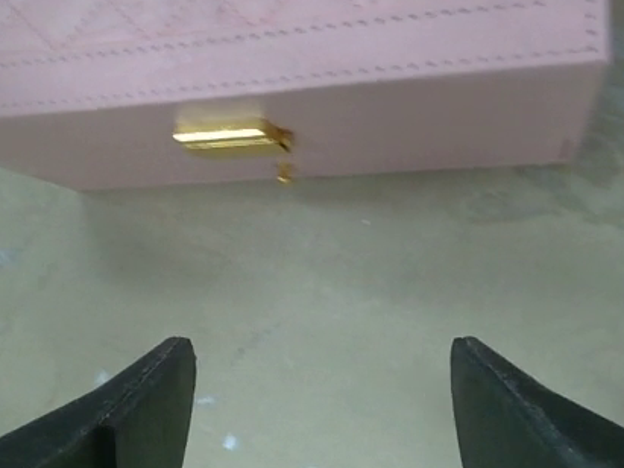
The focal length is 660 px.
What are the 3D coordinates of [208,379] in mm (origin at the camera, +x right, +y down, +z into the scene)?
(-46, 65, 294)

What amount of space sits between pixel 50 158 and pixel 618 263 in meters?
0.225

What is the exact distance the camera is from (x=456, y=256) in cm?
27.0

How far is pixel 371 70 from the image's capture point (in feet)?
0.592

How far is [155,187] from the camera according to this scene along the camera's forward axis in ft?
1.029

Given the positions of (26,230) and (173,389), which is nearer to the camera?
(173,389)

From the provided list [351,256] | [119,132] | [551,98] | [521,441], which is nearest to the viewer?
[521,441]

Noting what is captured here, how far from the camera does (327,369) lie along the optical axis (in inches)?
10.97

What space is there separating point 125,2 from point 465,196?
147mm

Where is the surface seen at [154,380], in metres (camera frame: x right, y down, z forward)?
(-0.027, 0.025, 0.113)

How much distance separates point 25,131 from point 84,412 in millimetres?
157

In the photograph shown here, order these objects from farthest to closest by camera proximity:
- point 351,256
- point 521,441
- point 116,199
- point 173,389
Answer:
point 116,199, point 351,256, point 173,389, point 521,441

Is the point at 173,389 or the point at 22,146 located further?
the point at 22,146

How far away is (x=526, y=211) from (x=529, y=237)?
1.1 centimetres

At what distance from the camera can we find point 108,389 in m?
0.108

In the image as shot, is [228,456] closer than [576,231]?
No

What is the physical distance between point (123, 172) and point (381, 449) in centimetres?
15.9

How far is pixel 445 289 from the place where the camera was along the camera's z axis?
0.883ft

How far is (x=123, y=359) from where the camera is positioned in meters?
0.306

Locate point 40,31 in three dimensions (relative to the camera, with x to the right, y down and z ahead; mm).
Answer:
(-86, -63, 214)

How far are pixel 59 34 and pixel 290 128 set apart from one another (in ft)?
0.254

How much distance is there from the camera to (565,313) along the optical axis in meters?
0.255

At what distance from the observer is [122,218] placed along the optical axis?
31.8 centimetres
